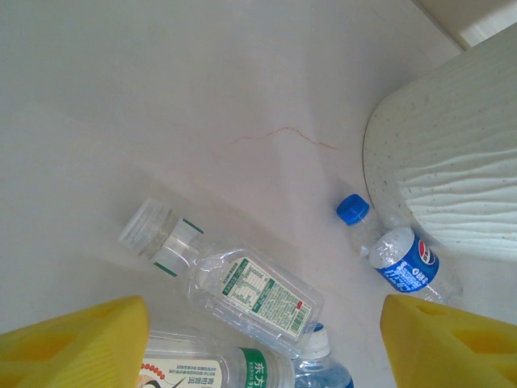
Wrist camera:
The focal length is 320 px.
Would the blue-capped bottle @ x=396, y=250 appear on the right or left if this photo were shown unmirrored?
Right
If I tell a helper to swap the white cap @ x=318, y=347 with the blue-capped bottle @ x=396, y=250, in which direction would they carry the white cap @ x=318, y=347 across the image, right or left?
Right
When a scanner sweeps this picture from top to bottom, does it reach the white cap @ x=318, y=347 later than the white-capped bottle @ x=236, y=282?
Yes
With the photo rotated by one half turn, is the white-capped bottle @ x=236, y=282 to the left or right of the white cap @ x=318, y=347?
Right
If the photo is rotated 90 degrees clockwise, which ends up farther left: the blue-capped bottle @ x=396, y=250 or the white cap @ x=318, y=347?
The white cap
